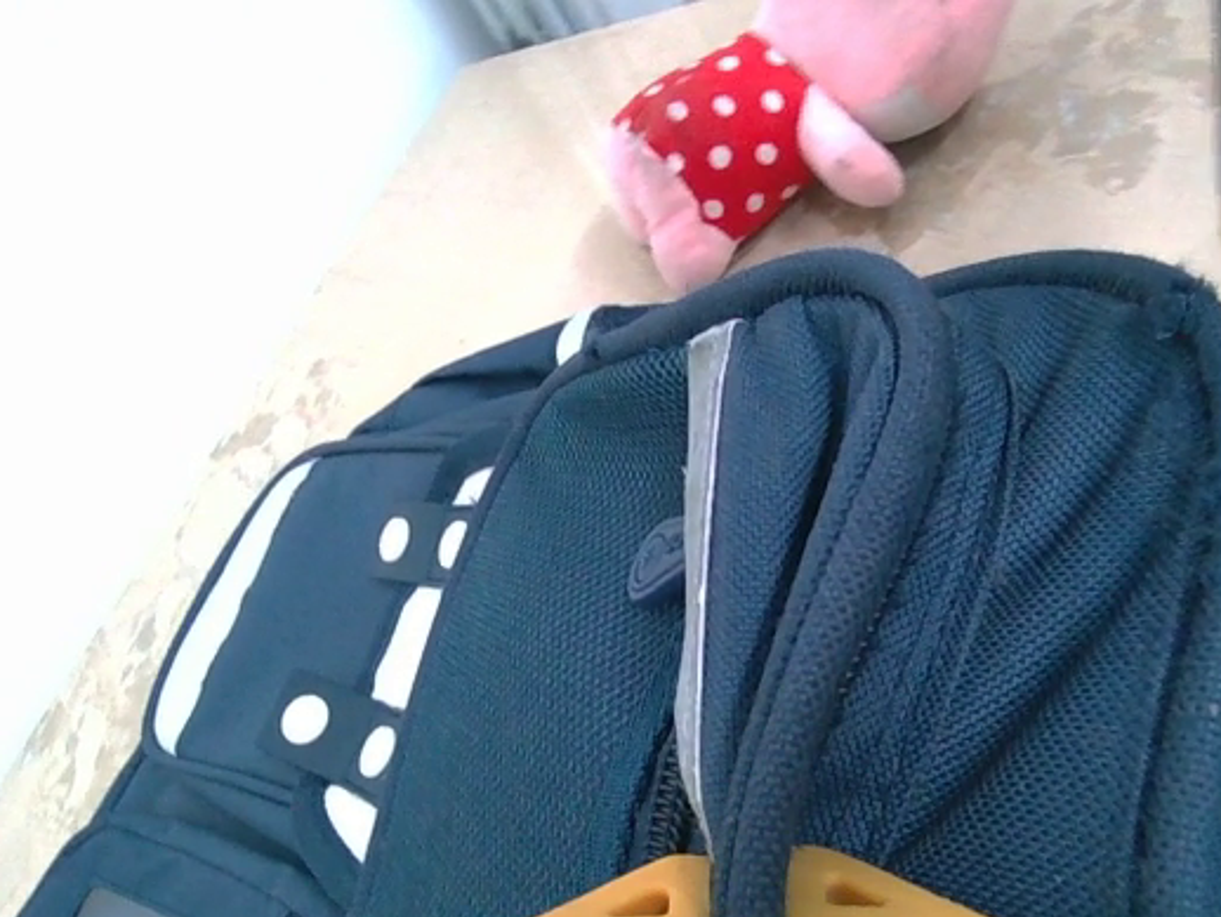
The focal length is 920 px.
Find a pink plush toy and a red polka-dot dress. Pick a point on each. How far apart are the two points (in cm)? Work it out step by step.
Pink plush toy: pixel (828, 81), depth ≈ 36.9 cm
Red polka-dot dress: pixel (720, 116), depth ≈ 36.7 cm
Gap across the image ≈ 4.6 cm
Depth gap = 36.9 - 36.7 = 0.2 cm
Straight-line distance = sqrt(gap across the image^2 + depth gap^2) = sqrt(4.6^2 + 0.2^2) = 4.6 cm
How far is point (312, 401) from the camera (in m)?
0.499
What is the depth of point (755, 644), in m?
0.087
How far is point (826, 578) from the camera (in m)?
0.083
